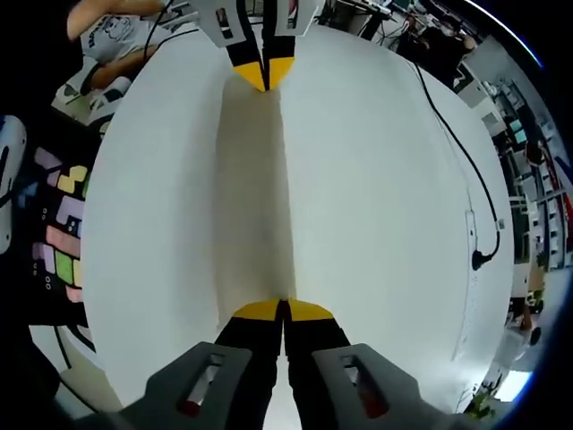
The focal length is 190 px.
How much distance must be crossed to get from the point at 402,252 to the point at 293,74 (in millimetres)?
261

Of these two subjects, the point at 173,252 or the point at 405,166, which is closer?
the point at 173,252

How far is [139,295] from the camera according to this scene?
12.7 centimetres

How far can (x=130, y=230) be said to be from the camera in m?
0.14

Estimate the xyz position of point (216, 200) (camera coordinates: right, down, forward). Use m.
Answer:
(-0.059, -0.013, 0.157)

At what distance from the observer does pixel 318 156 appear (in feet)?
0.59

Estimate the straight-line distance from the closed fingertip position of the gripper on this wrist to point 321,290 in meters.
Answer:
0.04

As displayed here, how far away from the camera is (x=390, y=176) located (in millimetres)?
193

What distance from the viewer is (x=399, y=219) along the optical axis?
0.18 meters

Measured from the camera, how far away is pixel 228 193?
0.16 metres

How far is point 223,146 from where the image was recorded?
166 millimetres

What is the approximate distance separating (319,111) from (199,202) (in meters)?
0.17

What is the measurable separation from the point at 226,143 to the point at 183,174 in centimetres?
5.0

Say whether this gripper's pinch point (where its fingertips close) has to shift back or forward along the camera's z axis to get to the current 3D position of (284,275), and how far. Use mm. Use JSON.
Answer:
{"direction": "forward", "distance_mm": 20}

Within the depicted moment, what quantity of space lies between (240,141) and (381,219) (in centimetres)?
16.3

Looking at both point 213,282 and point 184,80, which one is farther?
point 184,80

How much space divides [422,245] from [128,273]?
0.32 metres

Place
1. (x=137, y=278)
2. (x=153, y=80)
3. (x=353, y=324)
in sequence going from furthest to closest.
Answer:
1. (x=153, y=80)
2. (x=353, y=324)
3. (x=137, y=278)

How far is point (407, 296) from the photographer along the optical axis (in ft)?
0.55

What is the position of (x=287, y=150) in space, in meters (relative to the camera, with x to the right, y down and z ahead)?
(0.004, -0.062, 0.176)

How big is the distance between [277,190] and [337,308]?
0.12 m

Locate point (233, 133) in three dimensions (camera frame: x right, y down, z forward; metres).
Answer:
(-0.050, -0.080, 0.169)

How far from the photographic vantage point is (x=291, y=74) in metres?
0.20

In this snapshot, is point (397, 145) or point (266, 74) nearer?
point (266, 74)

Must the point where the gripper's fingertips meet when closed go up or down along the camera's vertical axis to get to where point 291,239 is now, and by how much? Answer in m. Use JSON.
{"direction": "up", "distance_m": 0.035}

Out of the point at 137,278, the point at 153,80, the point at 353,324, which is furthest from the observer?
the point at 153,80

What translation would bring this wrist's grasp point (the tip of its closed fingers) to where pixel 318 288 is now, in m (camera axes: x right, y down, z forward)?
(0.019, 0.010, 0.028)
